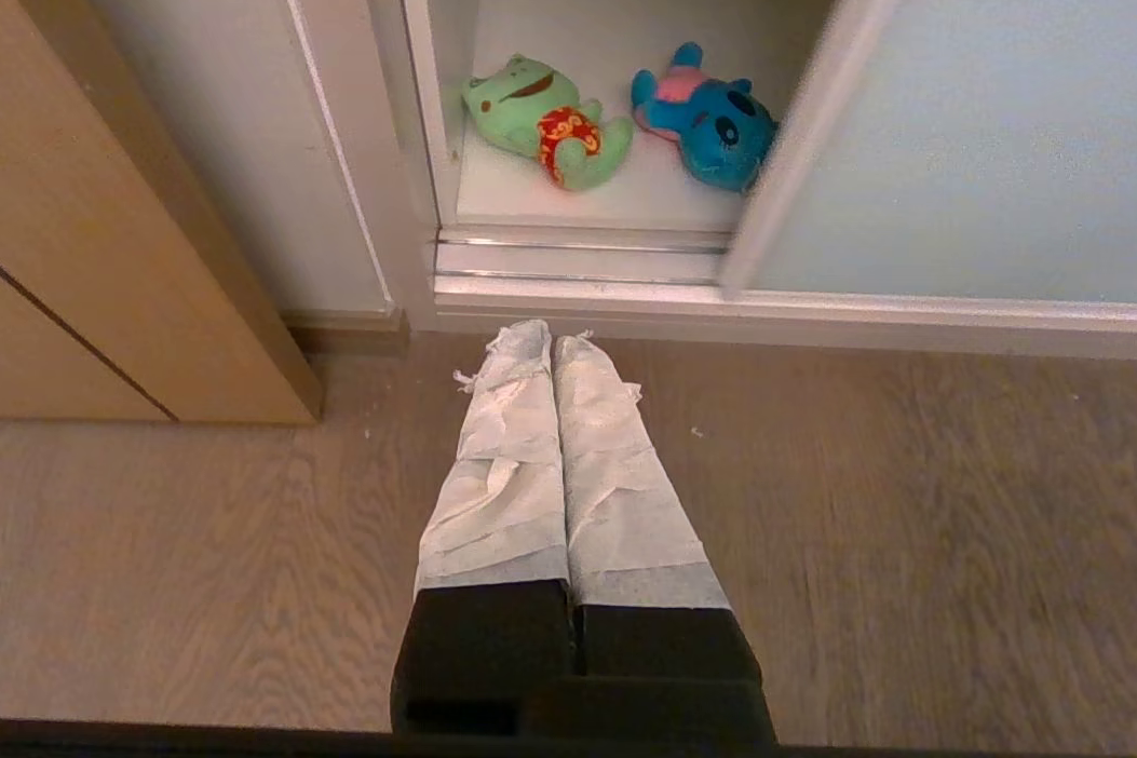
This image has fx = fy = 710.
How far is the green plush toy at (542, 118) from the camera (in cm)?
77.9
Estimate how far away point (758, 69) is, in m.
0.860
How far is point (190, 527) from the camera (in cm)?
74.0
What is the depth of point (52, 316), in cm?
56.8
